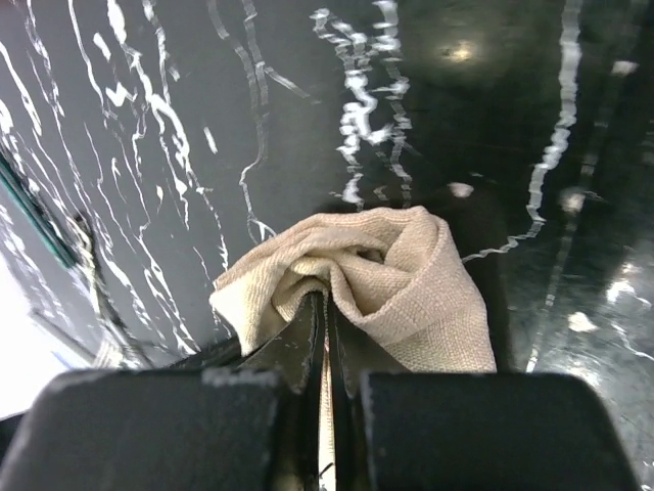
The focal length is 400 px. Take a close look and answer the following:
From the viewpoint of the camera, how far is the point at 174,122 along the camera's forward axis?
0.169 meters

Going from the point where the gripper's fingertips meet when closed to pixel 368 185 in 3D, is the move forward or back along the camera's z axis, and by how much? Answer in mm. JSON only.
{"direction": "back", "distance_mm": 22}

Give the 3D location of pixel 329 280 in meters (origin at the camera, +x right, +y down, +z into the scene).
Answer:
(0.000, 0.010, 0.126)

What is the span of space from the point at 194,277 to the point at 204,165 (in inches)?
3.12

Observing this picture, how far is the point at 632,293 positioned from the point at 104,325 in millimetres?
408

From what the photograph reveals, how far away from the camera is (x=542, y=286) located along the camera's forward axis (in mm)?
110

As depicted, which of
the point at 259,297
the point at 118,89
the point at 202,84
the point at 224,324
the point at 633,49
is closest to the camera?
the point at 633,49

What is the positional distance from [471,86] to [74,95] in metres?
0.206

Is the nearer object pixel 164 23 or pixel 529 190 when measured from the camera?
pixel 529 190

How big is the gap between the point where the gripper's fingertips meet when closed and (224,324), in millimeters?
105

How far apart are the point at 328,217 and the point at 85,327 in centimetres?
40.9

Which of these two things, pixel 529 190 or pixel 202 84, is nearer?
pixel 529 190

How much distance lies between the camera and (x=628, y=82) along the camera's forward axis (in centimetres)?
7.9

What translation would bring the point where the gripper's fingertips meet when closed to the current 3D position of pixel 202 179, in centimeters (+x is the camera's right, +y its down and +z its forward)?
(-5.5, -5.0, 2.8)

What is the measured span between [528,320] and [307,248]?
0.228 feet

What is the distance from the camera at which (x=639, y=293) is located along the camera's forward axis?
3.79 inches

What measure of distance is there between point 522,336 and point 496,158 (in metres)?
0.056

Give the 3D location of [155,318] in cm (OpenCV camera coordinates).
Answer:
(-12.9, 5.1, 29.3)

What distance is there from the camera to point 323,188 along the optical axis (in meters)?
0.139

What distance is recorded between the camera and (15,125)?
272mm

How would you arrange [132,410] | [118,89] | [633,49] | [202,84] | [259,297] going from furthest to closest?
[118,89] > [202,84] > [259,297] > [633,49] > [132,410]

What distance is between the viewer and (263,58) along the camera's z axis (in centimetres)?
12.7

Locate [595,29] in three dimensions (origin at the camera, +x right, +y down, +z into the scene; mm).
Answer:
(52, -43, 78)

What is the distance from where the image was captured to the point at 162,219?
8.48 inches

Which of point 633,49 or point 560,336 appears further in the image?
point 560,336

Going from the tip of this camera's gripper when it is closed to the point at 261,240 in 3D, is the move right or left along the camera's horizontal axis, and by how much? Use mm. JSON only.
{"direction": "left", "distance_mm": 28}

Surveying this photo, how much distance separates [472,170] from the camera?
10.6 cm
